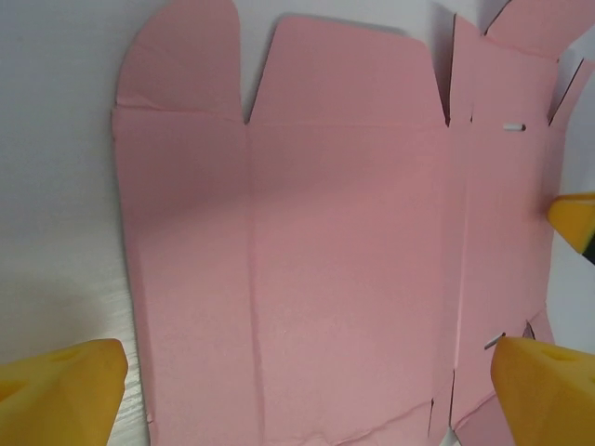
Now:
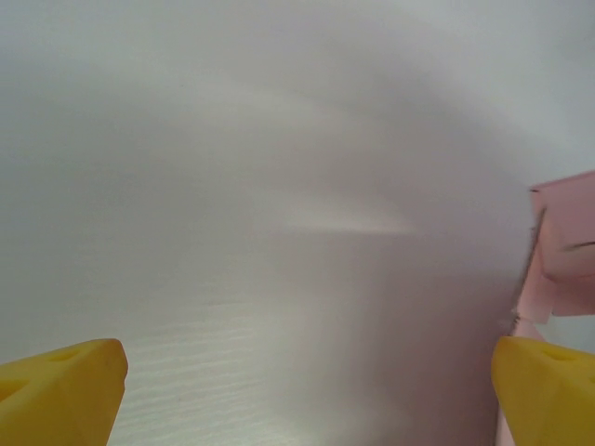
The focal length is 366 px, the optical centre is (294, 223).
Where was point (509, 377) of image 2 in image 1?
on the gripper
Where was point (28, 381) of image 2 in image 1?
on the gripper
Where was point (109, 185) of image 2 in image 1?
out of view
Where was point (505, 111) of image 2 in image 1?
out of view
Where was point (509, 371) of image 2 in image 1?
on the gripper
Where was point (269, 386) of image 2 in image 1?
[182, 380]
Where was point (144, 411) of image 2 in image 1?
out of view
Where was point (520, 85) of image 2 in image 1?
out of view
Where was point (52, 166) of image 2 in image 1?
out of view
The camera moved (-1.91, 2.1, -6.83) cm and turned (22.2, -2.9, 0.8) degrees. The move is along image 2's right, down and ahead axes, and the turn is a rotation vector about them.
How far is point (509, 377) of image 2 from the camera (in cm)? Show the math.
In image 1: it moves with the camera, so can't triangulate
Estimated depth ≈ 8.6 cm
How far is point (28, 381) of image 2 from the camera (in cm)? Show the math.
In image 1: it moves with the camera, so can't triangulate
Estimated depth ≈ 7.1 cm
